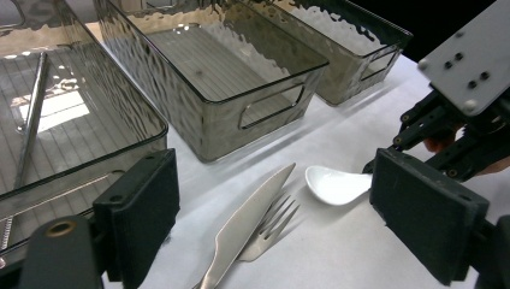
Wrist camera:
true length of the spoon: 2.2 inches.
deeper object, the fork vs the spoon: The spoon.
